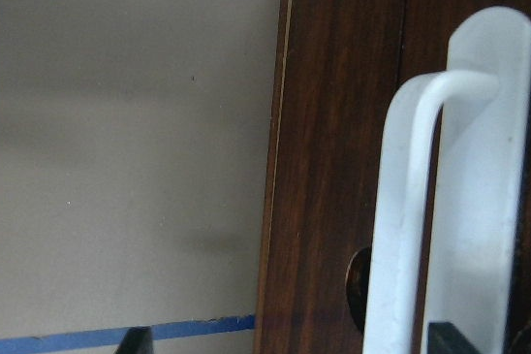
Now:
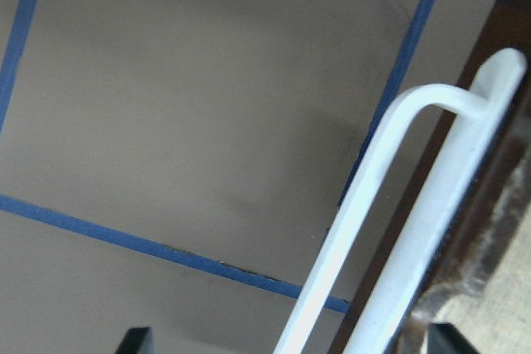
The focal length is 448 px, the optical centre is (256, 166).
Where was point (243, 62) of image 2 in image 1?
out of view
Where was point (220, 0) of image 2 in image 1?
out of view
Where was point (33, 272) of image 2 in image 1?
out of view
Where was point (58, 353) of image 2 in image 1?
out of view
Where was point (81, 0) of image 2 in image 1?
out of view
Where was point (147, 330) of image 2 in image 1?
on the gripper
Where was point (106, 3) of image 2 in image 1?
out of view
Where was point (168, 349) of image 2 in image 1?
out of view
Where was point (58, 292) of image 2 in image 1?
out of view
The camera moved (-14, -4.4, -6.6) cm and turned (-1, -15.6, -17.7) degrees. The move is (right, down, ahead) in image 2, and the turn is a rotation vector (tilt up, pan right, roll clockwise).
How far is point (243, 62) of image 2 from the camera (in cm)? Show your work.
In image 1: out of view, so can't triangulate
Depth by eye ≈ 29.8 cm
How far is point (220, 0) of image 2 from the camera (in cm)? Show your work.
In image 1: out of view, so can't triangulate
Depth by eye ≈ 28.9 cm
